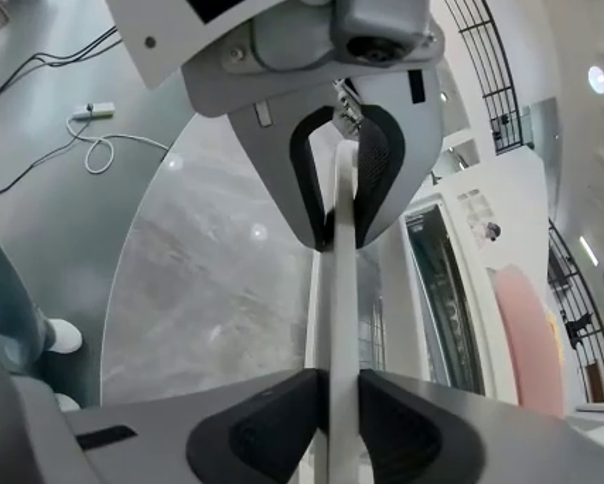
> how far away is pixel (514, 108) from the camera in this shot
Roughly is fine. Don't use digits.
Two hundred ninety-eight centimetres.
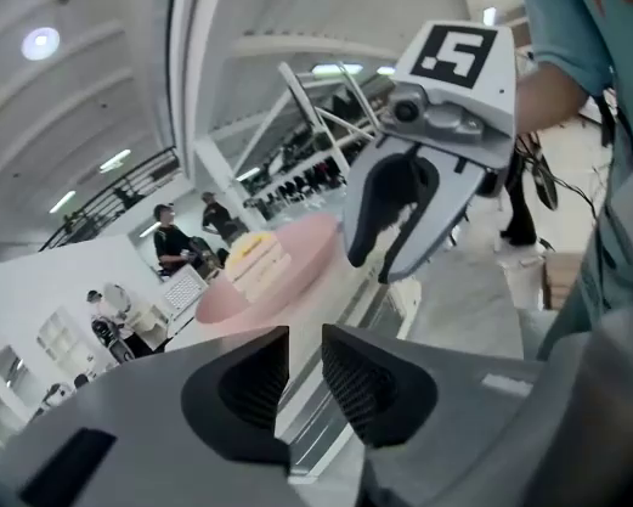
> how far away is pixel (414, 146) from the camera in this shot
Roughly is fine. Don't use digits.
Eleven centimetres.
